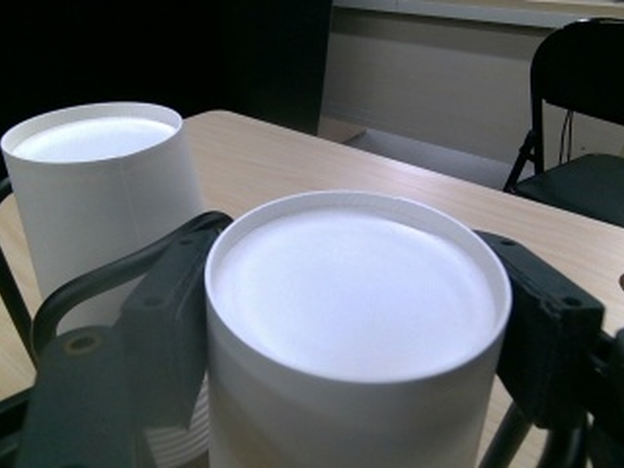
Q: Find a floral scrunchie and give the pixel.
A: not in this picture
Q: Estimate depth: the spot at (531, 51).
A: around 1.25 metres
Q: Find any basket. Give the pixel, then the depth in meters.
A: can't see any basket
